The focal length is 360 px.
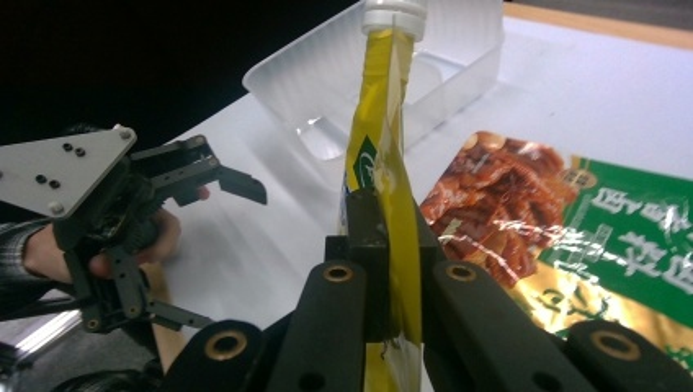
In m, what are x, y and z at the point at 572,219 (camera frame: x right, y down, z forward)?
(0.156, 0.017, 0.242)

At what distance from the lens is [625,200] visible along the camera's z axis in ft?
0.792

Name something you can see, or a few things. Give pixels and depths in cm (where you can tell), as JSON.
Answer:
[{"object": "pouch", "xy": [384, 164]}, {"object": "reddish snack bag", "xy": [497, 203], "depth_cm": 26.8}]

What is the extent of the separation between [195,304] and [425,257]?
0.284 metres

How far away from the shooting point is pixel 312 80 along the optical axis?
1.309ft

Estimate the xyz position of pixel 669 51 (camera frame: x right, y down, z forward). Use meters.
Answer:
(0.302, -0.135, 0.330)

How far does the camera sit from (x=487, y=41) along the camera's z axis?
0.363 m

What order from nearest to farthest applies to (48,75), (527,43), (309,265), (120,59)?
(309,265), (527,43), (48,75), (120,59)

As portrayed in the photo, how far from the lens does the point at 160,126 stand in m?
1.244

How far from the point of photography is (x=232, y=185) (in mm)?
266

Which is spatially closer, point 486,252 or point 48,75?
point 486,252

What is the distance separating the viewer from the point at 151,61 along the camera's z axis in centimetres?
111.5

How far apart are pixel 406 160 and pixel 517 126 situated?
10.6cm

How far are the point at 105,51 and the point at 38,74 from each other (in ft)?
0.579

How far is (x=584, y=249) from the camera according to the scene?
0.228m

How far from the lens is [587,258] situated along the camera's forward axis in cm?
22.4

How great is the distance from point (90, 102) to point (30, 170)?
1.101 metres

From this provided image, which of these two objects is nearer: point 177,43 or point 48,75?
point 48,75
